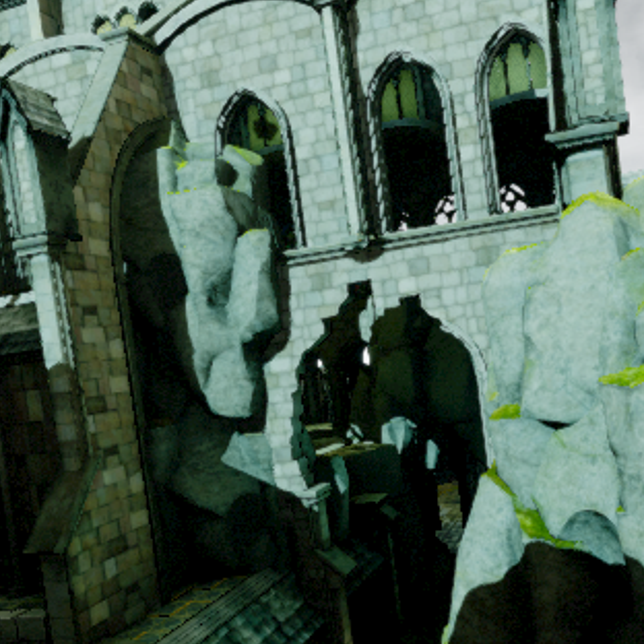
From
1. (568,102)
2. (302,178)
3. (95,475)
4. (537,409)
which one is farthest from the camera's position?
(302,178)

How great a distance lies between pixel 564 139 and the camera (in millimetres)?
10649

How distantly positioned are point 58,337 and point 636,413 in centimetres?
1241

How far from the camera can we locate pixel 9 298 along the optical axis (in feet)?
62.1

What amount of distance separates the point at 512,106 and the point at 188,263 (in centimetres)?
1752

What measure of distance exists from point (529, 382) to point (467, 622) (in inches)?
167

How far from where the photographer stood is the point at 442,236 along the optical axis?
16.4 metres

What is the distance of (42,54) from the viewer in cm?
2186

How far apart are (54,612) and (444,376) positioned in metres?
19.2

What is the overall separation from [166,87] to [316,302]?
7667mm

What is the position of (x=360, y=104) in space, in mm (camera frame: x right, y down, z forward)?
(1143, -5633, 17728)

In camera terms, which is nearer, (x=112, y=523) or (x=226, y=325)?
(x=112, y=523)

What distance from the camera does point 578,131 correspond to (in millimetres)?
10538

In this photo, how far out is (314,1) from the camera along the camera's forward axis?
57.0 ft

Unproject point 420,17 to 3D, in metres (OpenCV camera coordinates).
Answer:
(2.60, -7.64, 17.02)

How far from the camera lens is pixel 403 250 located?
16983mm

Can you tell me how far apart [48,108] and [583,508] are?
47.4 ft

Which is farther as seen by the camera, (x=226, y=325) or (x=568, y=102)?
(x=226, y=325)

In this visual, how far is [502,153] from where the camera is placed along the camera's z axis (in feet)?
104

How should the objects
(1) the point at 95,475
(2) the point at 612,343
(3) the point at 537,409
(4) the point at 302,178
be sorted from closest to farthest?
(2) the point at 612,343
(3) the point at 537,409
(1) the point at 95,475
(4) the point at 302,178

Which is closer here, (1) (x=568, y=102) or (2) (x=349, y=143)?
(1) (x=568, y=102)

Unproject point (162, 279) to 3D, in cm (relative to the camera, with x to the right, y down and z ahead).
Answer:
(-398, -104, 1845)

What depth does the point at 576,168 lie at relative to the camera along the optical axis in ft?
35.1
